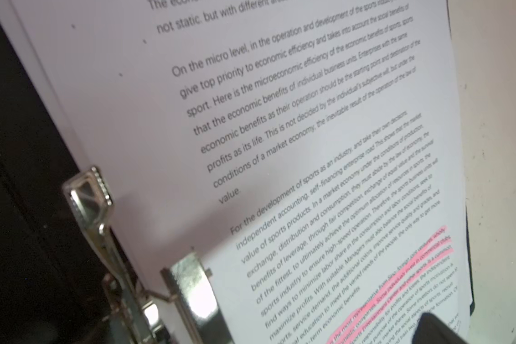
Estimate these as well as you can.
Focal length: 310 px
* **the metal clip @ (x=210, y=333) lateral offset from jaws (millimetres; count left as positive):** +13
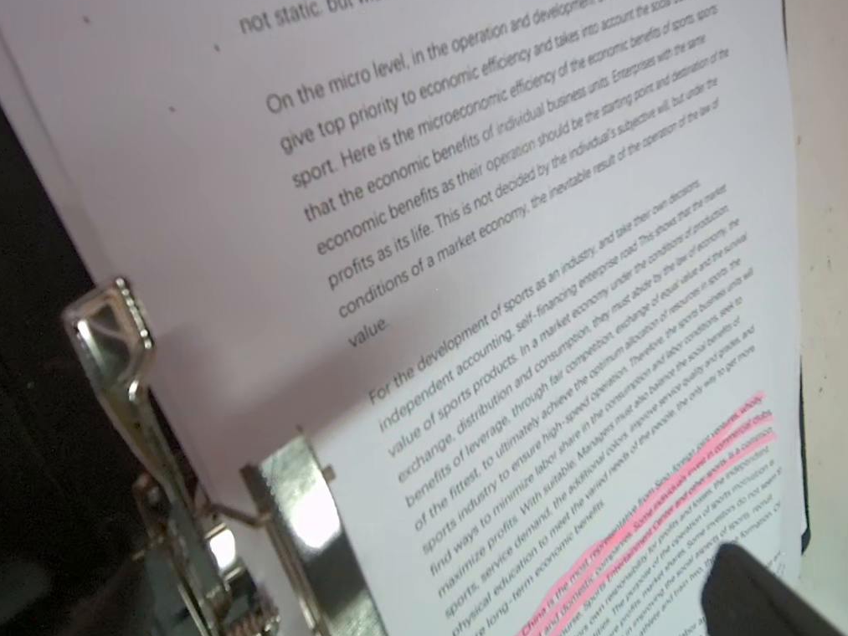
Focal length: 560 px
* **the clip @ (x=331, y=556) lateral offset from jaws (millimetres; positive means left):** +13
